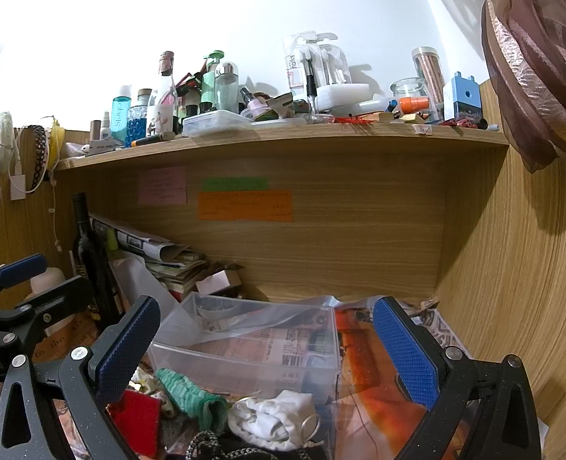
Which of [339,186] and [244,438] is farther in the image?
[339,186]

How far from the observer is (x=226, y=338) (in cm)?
41.9

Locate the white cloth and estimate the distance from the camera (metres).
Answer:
(273, 417), 0.196 metres

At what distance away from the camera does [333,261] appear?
50.1cm

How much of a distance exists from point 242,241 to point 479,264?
0.450 metres

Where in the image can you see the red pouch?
(138, 419)

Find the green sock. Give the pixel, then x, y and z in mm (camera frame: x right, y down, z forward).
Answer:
[191,398], at (-95, 182, 215)

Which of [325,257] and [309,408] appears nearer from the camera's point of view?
[309,408]

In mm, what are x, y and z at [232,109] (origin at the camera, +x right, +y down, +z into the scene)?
(-81, -198, 375)

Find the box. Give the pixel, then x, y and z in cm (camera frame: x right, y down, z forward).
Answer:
[248,339], at (-5.9, 19.7, 42.3)

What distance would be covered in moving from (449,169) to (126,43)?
910mm

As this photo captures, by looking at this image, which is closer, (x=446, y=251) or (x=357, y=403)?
(x=357, y=403)

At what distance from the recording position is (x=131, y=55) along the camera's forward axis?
50.1cm

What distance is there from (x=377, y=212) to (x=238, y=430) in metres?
0.423

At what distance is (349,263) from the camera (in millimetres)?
495

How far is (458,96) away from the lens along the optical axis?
0.253 meters

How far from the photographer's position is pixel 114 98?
0.395m

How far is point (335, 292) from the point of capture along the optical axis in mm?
513

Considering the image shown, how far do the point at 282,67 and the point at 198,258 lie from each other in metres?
0.452

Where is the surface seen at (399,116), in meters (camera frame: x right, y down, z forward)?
(0.136, -0.130, 0.248)

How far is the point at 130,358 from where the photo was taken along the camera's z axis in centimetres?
7.2
